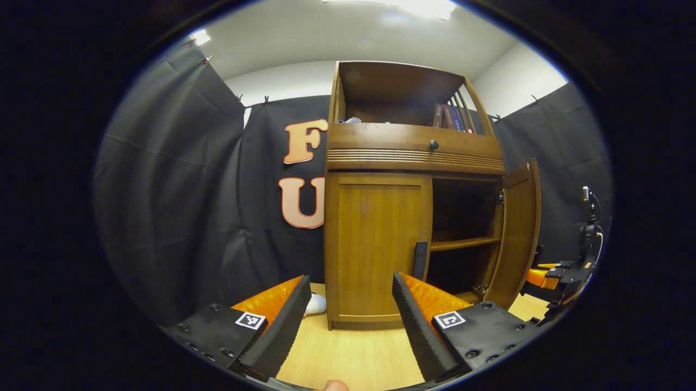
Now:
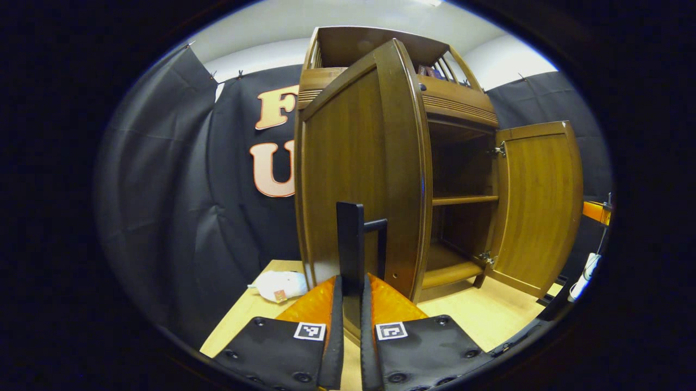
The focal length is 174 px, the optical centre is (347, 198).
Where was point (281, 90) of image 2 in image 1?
[307, 124]
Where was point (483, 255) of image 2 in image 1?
[481, 287]
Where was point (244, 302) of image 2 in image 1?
hidden
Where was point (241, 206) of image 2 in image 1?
[267, 231]
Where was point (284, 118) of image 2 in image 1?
[310, 154]
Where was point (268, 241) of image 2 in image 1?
[291, 264]
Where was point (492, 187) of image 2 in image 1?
[493, 230]
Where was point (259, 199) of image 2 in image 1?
[285, 228]
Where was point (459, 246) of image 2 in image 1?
[462, 282]
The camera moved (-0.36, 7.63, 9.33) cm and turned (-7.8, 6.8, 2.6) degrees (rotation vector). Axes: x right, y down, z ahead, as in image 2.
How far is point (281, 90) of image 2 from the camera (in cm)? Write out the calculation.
Same point in image 1: (307, 124)
Lens distortion: too large to triangulate
Depth ≈ 76.8 cm
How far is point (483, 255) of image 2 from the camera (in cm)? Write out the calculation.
Same point in image 1: (481, 287)
Lens distortion: too large to triangulate
Depth ≈ 41.8 cm
